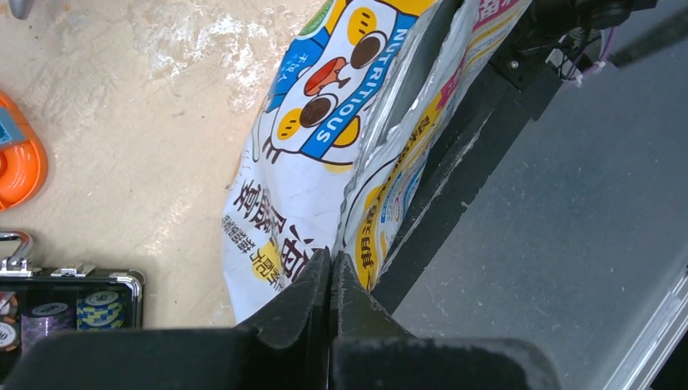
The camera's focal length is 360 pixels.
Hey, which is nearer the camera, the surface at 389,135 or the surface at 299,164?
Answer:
the surface at 389,135
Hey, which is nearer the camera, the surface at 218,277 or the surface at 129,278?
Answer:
the surface at 129,278
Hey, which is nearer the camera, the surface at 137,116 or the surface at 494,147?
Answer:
the surface at 137,116
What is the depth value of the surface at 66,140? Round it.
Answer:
approximately 36 centimetres
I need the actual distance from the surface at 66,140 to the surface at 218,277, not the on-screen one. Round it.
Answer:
approximately 20 centimetres
